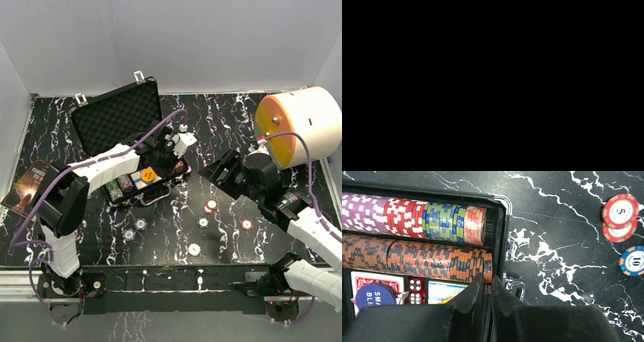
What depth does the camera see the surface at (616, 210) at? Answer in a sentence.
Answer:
The depth is 17.8 centimetres.
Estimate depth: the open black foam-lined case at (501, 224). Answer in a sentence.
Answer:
The open black foam-lined case at (501, 224) sits about 15.9 centimetres away.
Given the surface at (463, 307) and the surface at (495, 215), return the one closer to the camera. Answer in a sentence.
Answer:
I'd say the surface at (463, 307).
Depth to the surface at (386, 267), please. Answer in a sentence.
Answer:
The camera is 16.1 centimetres from the surface at (386, 267).
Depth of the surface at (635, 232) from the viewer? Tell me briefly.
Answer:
Somewhere near 18.9 centimetres.
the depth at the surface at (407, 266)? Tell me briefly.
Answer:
Maybe 15.9 centimetres.
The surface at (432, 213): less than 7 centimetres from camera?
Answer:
no
